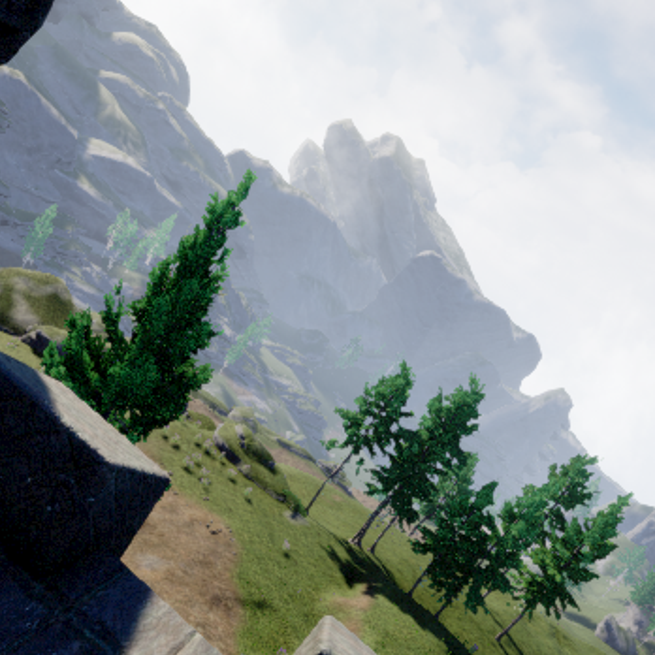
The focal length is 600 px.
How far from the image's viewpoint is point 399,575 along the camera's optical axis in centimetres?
4045

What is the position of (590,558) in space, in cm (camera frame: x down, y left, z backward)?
(1447, -1621, -3744)

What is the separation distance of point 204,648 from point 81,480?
1.54 metres

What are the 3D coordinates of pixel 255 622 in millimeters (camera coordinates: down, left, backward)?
(13624, 3394, -26919)

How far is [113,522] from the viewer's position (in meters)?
4.30

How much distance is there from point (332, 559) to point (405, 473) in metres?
6.98

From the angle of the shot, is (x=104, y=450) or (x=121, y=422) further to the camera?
(x=121, y=422)

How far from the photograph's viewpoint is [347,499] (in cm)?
5042

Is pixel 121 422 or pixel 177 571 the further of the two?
pixel 177 571

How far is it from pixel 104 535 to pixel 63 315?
4883cm

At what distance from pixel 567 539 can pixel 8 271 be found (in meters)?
46.2

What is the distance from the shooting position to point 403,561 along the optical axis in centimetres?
4301

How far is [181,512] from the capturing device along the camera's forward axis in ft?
103

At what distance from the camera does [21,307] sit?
46.6 metres

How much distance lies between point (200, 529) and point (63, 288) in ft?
93.5

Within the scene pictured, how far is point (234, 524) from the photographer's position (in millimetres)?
32982

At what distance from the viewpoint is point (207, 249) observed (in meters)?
10.8

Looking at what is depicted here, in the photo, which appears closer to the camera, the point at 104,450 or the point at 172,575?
the point at 104,450

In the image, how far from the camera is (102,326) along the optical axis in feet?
229

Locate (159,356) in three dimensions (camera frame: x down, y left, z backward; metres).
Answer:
(0.57, 3.12, -10.91)

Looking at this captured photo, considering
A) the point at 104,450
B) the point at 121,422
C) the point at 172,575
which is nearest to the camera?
the point at 104,450

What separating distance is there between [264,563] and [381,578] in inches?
343

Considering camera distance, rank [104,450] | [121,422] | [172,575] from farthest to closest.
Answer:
[172,575] → [121,422] → [104,450]
